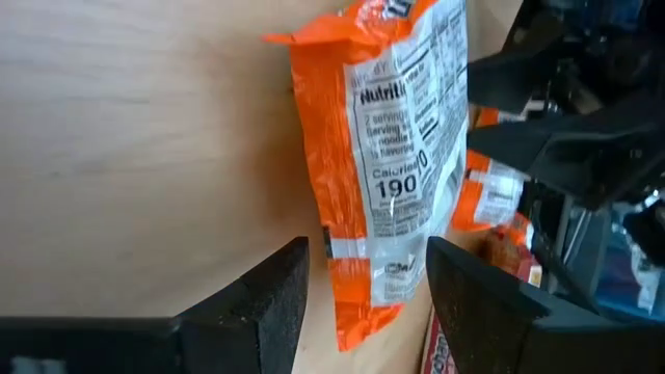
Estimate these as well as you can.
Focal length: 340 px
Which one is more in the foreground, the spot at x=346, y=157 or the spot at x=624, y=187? I'd say the spot at x=346, y=157.
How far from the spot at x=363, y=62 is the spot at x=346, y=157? Best guess: 1.0 inches.
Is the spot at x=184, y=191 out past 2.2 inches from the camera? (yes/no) Yes.
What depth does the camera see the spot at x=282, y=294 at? Maybe 2.8 inches.
